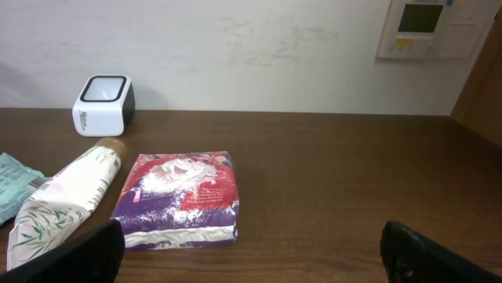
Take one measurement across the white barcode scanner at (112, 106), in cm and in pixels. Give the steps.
True span ≈ 11.3 cm
Edges: (74, 106), (134, 106)
Span in pixels = 134 - 74 = 60 px
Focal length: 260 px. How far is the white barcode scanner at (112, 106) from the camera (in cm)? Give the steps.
Depth = focal length × true span / span in pixels = 260 × 11.3 / 60 = 49.0 cm
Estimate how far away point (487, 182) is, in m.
0.419
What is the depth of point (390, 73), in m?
0.603
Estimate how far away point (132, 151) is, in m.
0.457
